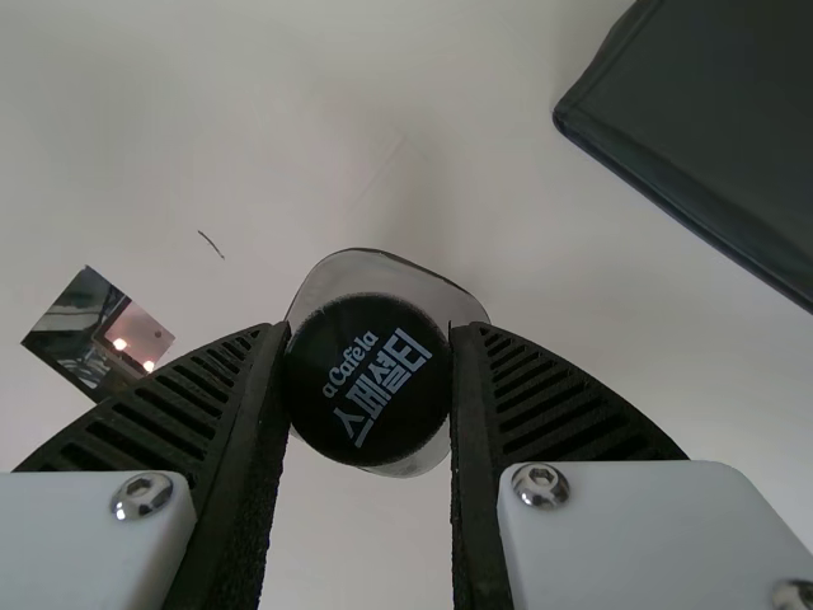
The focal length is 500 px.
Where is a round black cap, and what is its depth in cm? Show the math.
Pixel: (369, 361)
Edge pixels: (367, 295), (367, 465)
Size in the image = 465 - 295 = 170 px
Actual size ~ 3.7 cm
Depth = focal length * actual size / size in the image = 500 * 3.7 / 170 = 10.9 cm
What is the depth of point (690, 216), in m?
0.290
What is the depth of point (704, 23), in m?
0.184
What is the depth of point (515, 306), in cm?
29.6
